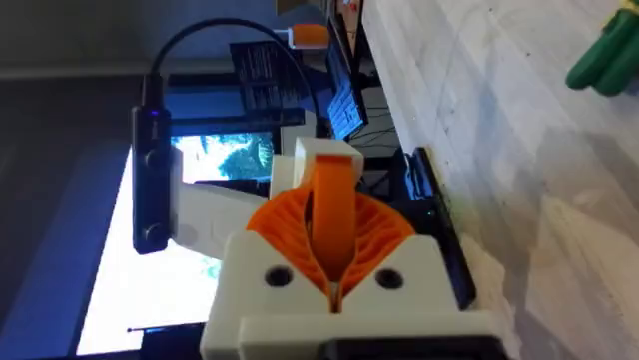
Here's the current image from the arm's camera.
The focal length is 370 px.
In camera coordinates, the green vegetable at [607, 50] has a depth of 170mm.
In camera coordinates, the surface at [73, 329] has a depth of 1632mm.
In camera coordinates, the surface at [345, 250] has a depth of 130mm.
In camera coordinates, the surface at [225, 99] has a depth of 2259mm.
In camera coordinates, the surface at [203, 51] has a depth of 2156mm.
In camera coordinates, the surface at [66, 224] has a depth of 1869mm.
